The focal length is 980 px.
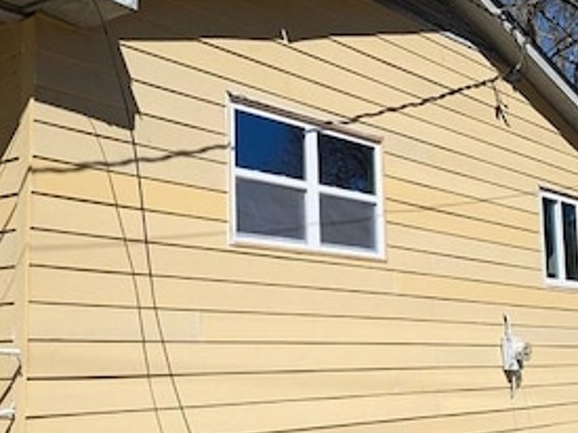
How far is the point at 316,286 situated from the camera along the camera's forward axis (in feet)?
21.9

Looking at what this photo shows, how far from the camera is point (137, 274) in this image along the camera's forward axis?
5.56 meters

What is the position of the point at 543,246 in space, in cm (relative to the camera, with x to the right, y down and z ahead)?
(248, 30, 931)

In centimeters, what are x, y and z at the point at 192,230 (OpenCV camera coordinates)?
(-57, 8, 592)

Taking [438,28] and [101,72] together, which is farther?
[438,28]

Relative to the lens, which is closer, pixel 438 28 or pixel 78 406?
pixel 78 406

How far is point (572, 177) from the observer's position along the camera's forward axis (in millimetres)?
10081

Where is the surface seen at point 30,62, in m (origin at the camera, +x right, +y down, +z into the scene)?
(-1.34, -0.81, 5.25)

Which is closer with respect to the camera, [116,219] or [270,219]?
[116,219]

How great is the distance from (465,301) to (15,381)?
4.21 metres

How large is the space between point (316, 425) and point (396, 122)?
8.31 ft

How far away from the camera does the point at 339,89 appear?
23.6 feet

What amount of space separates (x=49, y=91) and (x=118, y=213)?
75cm

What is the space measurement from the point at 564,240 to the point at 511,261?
1363 mm

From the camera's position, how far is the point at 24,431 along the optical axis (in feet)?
16.0

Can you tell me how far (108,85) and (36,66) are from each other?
49 cm

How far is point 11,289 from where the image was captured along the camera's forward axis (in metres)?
5.06

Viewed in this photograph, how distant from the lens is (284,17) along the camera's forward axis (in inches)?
271

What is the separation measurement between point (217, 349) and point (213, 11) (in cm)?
216

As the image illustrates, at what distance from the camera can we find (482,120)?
8.78 m

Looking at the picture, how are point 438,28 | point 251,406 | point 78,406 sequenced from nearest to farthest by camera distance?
point 78,406, point 251,406, point 438,28

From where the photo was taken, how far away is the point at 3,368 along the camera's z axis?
5006mm

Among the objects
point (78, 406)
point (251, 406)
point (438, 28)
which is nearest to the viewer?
point (78, 406)
